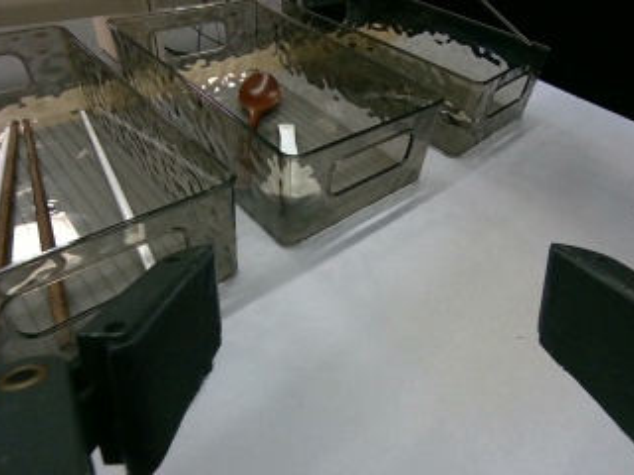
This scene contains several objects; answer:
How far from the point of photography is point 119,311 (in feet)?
0.233

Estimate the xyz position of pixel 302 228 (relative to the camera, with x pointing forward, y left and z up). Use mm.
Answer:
(300, 10, 6)

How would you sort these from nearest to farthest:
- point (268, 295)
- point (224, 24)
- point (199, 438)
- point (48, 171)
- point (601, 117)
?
point (199, 438)
point (268, 295)
point (48, 171)
point (224, 24)
point (601, 117)

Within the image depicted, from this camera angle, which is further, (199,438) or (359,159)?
(359,159)

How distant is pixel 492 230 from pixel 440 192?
56 millimetres

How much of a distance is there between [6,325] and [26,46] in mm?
274

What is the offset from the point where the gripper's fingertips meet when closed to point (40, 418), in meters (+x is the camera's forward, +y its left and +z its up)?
(-0.058, 0.051, -0.014)

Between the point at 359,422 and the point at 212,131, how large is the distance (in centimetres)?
21.7

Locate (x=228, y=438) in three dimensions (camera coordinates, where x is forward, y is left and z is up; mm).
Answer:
(211, 42, -98)

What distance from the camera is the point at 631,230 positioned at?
0.349 m

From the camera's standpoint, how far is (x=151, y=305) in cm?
7.3

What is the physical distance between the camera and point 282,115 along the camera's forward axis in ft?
1.419

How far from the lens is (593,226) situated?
1.140 ft

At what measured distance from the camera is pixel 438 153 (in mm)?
410

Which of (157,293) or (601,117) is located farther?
(601,117)

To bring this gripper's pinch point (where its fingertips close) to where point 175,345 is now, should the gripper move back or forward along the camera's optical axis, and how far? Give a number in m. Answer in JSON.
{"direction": "back", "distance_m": 0.035}

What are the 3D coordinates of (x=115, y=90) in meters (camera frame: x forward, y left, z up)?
(0.328, 0.148, 0.109)

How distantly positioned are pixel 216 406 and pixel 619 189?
40.3cm

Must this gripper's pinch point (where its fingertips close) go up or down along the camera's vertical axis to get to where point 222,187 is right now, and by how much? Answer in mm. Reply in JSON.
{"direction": "up", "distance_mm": 34}

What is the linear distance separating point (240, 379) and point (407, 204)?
0.193m

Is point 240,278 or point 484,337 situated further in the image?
point 240,278

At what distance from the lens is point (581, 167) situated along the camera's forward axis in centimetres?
41.4

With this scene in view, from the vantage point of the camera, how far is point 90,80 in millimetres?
368

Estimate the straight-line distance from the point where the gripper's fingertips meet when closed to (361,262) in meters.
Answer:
0.189

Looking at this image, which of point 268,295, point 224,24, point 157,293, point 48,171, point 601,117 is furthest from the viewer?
point 601,117

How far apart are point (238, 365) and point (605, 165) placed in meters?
0.411

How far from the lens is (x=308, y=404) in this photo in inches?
8.87
